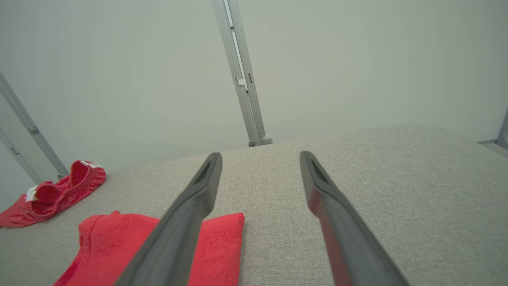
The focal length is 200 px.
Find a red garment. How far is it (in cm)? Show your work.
Position in the image: (57, 196)
Edges: (42, 183), (60, 212)
Span in the image = √((60 - 42)² + (212 - 183)²) = 34 px
Physical span ≈ 7.0 cm
Distance = focal length × physical span / span in the image = 200 × 7.0 / 34 = 41.2 cm
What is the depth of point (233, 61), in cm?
70.1
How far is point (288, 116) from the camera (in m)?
0.78
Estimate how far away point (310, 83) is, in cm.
71.3
